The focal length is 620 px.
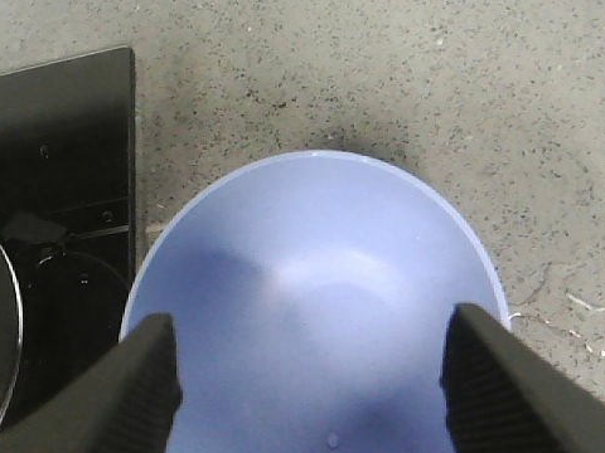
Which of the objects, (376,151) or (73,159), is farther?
(73,159)

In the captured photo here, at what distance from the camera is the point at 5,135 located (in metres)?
0.383

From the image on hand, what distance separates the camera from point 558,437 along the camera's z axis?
2.87 inches

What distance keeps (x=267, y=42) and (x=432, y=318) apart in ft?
0.624

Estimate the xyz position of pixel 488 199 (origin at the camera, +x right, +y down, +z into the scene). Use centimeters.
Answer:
(9.2, -1.3, 30.2)

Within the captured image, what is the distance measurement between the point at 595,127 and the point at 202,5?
0.239 meters

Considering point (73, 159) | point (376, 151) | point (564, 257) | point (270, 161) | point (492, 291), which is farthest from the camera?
point (73, 159)

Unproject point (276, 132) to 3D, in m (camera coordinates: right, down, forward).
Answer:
(-0.014, -0.052, 0.342)

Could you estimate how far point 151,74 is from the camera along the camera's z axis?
0.375 metres

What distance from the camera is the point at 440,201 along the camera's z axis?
0.795 ft

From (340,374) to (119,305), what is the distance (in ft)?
0.413

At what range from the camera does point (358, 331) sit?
0.294 m

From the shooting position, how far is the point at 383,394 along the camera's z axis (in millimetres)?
280

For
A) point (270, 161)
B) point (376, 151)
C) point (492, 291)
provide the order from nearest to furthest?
point (492, 291) → point (270, 161) → point (376, 151)

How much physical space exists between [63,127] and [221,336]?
0.556ft

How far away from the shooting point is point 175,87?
368 mm

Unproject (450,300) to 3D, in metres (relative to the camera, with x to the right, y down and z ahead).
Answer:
(0.062, 0.031, 0.259)

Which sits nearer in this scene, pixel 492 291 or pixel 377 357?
pixel 492 291

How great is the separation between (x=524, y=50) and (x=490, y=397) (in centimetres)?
27.0

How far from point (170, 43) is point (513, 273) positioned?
0.795 feet

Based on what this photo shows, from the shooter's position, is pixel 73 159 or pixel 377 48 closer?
pixel 377 48

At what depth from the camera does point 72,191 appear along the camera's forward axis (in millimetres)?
360

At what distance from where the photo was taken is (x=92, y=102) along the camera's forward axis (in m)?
0.374
